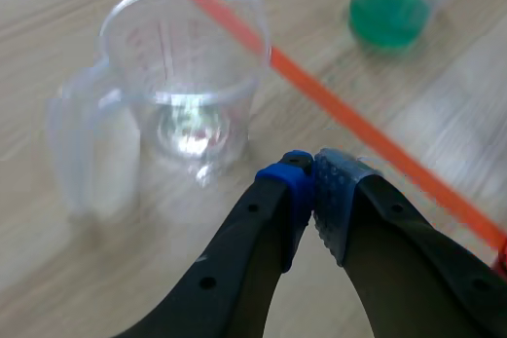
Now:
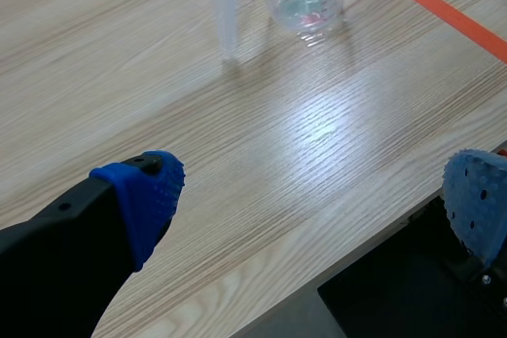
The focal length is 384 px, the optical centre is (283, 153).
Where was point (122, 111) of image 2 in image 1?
out of view
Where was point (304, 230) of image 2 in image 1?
out of view
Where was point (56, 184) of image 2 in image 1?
out of view
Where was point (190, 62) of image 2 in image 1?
[7, 221]
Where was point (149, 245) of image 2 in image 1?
on the gripper
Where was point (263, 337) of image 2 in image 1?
out of view
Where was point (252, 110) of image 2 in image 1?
[128, 311]
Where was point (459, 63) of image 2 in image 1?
hidden
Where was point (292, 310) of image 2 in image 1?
out of view
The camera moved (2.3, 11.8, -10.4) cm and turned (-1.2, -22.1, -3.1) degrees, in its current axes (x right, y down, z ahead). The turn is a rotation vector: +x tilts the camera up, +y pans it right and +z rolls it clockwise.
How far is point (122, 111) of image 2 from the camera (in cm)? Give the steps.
In image 1: out of view, so can't triangulate
Depth ~ 35.5 cm
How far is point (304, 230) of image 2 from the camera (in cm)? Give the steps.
In image 1: out of view, so can't triangulate
Depth ~ 27.3 cm
